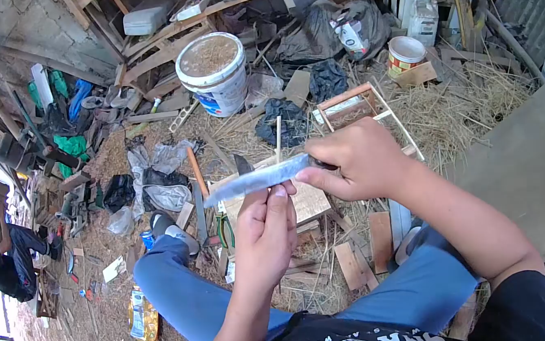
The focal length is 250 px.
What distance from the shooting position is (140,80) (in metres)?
1.319

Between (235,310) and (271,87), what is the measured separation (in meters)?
1.074

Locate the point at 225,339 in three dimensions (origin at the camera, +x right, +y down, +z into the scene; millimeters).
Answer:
(-70, 231, 286)

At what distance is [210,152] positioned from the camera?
3.865 ft

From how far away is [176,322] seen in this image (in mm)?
470

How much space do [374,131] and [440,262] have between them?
0.826 feet

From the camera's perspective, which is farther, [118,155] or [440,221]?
[118,155]

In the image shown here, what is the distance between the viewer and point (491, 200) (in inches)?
23.31

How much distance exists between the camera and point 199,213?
1.096 metres

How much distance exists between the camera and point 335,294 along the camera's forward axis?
814 millimetres

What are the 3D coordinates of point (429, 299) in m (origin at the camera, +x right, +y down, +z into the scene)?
(0.252, 0.210, 0.308)

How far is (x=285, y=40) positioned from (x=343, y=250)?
110.0 centimetres

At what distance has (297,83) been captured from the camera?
3.810 ft

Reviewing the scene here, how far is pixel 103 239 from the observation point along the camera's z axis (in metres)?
1.167

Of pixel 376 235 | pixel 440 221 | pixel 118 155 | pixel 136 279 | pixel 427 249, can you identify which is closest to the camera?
pixel 440 221

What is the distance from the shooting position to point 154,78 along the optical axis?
1.442 m

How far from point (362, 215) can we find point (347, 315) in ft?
1.595

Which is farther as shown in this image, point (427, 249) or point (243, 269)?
point (427, 249)

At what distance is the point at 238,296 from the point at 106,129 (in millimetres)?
1644

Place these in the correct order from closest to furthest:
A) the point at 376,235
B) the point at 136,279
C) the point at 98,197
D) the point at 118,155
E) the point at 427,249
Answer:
the point at 427,249 → the point at 136,279 → the point at 376,235 → the point at 98,197 → the point at 118,155

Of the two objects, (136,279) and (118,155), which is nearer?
(136,279)

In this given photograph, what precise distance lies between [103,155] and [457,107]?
186.1 cm

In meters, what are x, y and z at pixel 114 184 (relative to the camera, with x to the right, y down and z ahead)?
(-0.834, 0.066, 1.127)
